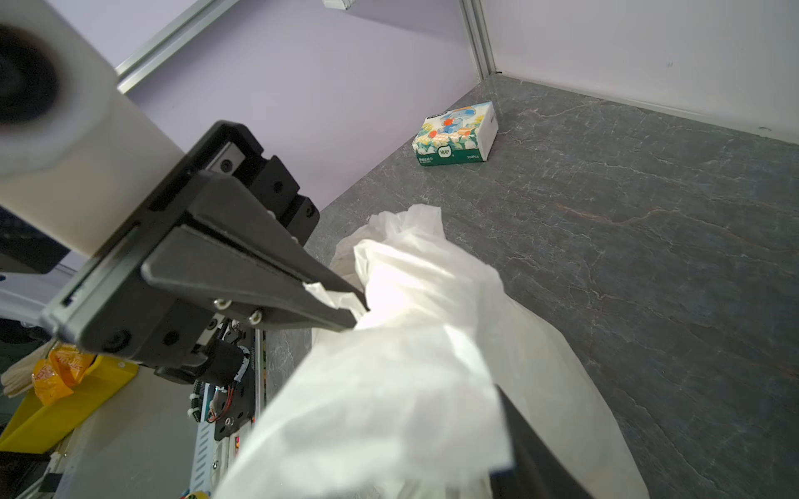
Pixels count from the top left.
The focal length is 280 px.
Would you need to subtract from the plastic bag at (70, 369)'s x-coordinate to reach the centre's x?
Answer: no
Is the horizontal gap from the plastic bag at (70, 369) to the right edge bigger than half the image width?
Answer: yes
